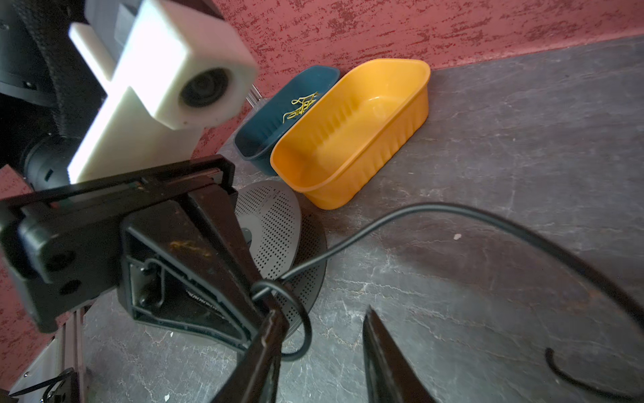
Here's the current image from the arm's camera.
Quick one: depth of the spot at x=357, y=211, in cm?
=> Its depth is about 30.8 cm.
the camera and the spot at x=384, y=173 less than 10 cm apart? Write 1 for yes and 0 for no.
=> 0
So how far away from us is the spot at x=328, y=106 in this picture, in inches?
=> Around 15.8 in.
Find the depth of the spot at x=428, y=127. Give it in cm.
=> Its depth is about 32.8 cm.
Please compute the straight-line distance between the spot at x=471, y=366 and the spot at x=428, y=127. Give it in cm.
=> Roughly 26.8 cm in a straight line.
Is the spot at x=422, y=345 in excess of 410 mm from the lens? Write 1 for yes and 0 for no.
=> 0
